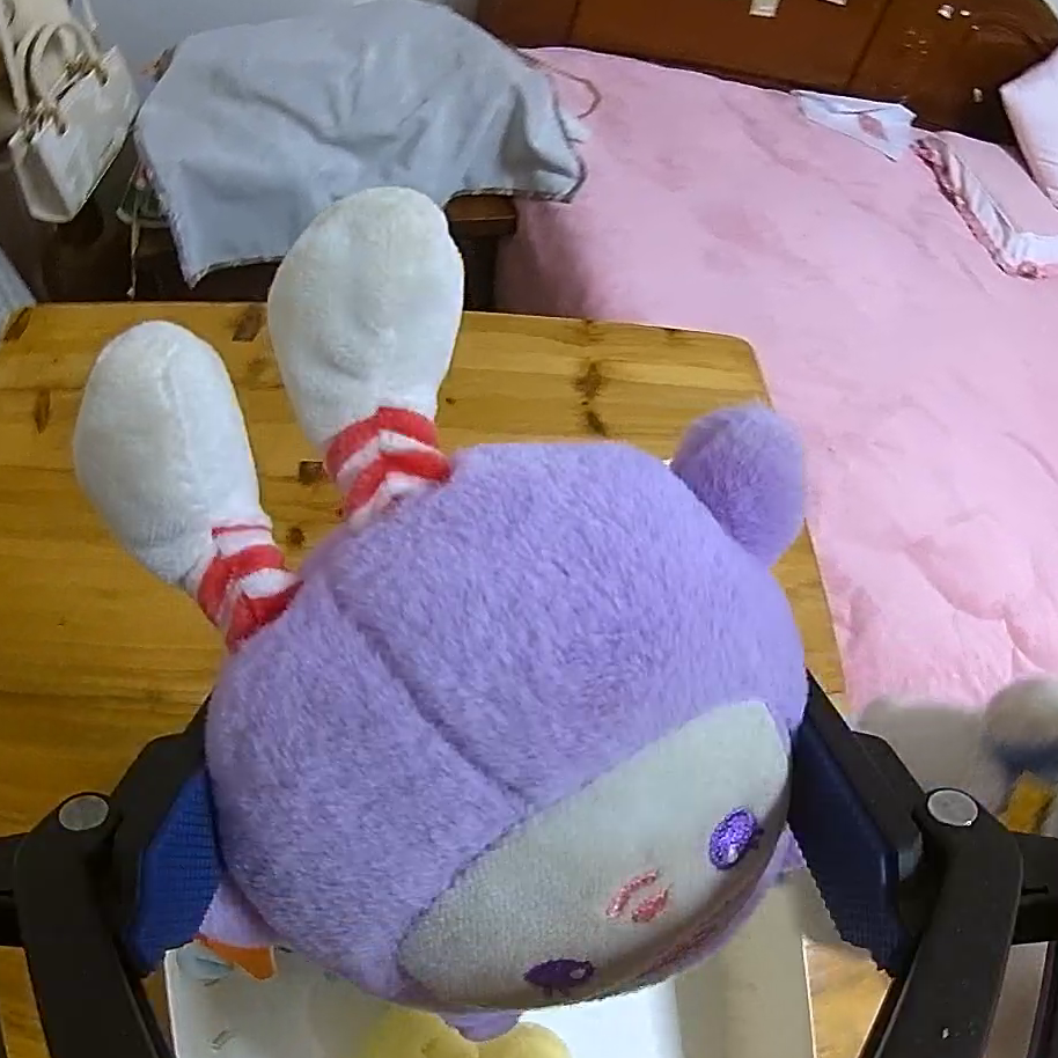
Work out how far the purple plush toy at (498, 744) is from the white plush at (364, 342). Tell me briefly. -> Estimated: 0.049 metres.
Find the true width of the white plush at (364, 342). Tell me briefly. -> I'd put it at 0.026 metres.
